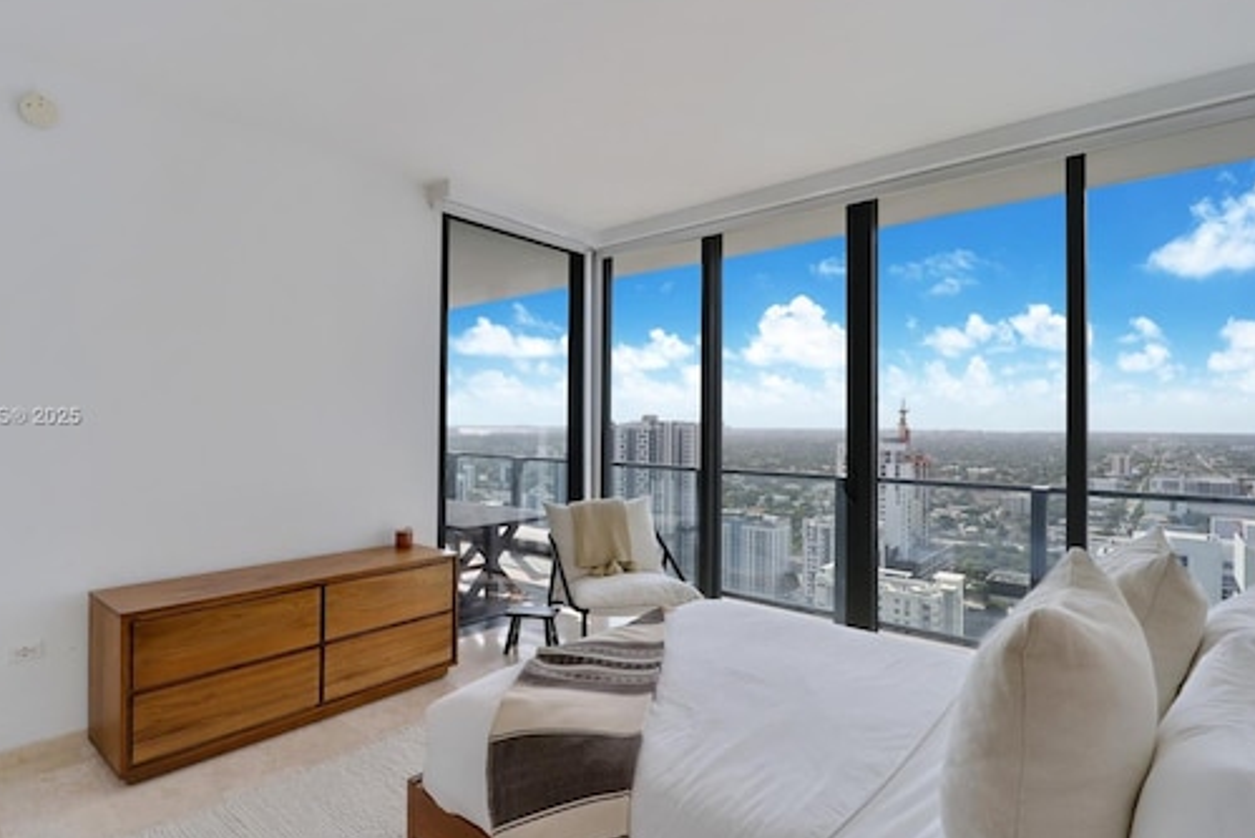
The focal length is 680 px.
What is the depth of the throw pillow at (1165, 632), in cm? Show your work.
Edge pixels: (1105, 549), (1168, 708)
True size ≈ 36.3 cm
Size in the image = √((1168 − 1105)² + (708 − 549)²) = 171 px
Depth = focal length × true size / size in the image = 680 × 36.3 / 171 = 144.4 cm
